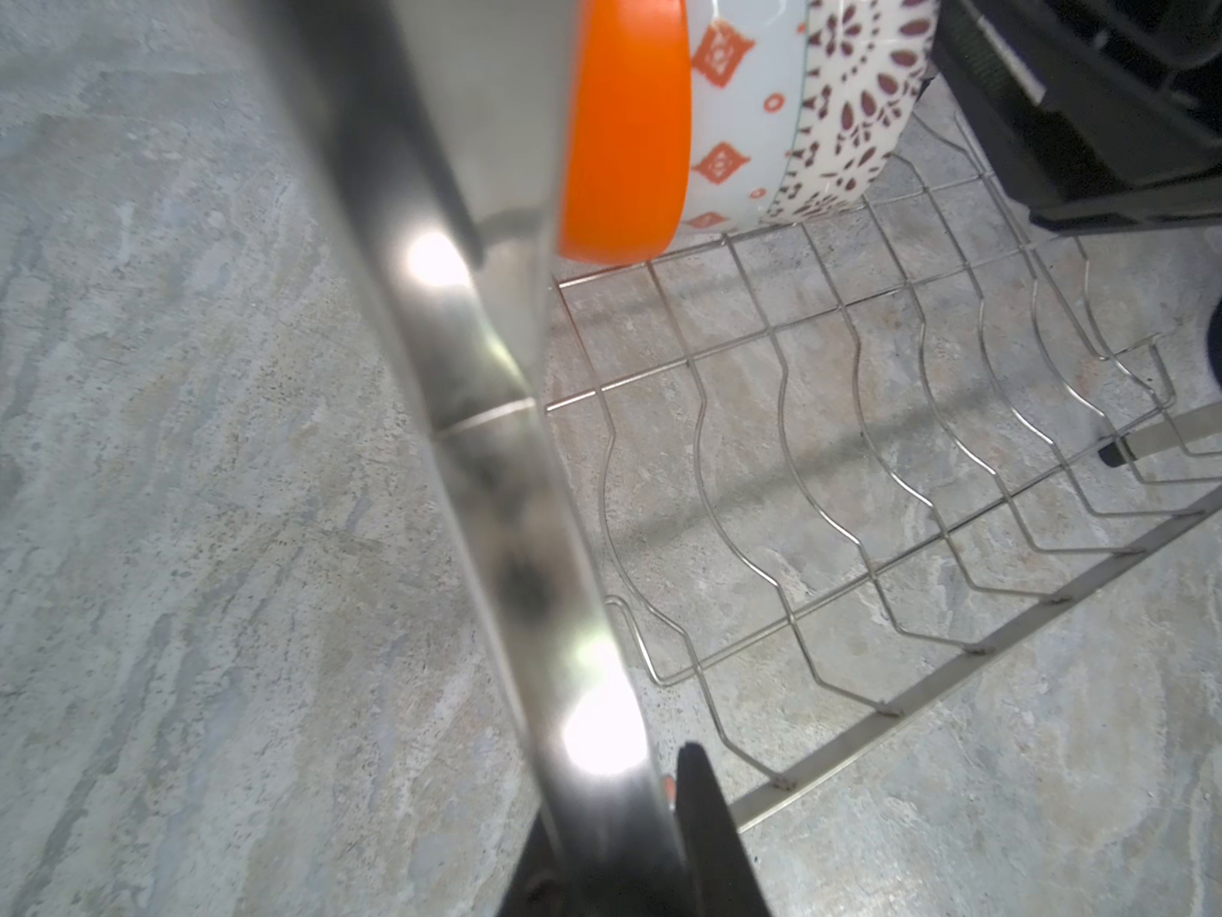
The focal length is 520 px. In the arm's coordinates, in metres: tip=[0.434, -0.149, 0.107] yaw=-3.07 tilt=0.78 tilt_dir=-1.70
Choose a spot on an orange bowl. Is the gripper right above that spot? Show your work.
Orange bowl: at (633, 101)
Spot straight below the gripper: (624, 777)
Error right in the picture ≈ -0.003 m
Error up in the picture ≈ 0.118 m
Picture right, in the arm's axes = (cos(yaw), sin(yaw)) = (cos(-3.07), sin(-3.07)) = (-0.997, -0.072)
Picture up, in the arm's axes = (-sin(yaw), cos(yaw)) = (0.072, -0.997)
Move = error right * picture right + error up * picture up = -0.003 * (-0.997, -0.072) + 0.118 * (0.072, -0.997) = (0.011, -0.117) m
Goal = tip + move = (0.434, -0.149) + (0.011, -0.117) = (0.445, -0.266) m
Distance to move = sqrt(0.011^2 + (-0.117)^2) = 0.118 m
Lined up (within 0.02 m)? 0.118 >= 0.02, so no
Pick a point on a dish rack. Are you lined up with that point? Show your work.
Dish rack: at (1014, 520)
Spot straight below the gripper: (624, 777)
Error right in the picture ≈ 0.216 m
Error up in the picture ≈ 0.074 m
Picture right, in the arm's axes = (cos(yaw), sin(yaw)) = (cos(-3.07), sin(-3.07)) = (-0.997, -0.072)
Picture up, in the arm's axes = (-sin(yaw), cos(yaw)) = (0.072, -0.997)
Move = error right * picture right + error up * picture up = 0.216 * (-0.997, -0.072) + 0.074 * (0.072, -0.997) = (-0.210, -0.089) m
Goal = tip + move = (0.434, -0.149) + (-0.210, -0.089) = (0.224, -0.238) m
Distance to move = sqrt((-0.210)^2 + (-0.089)^2) = 0.228 m
Lined up (within 0.02 m)? 0.228 >= 0.02, so no
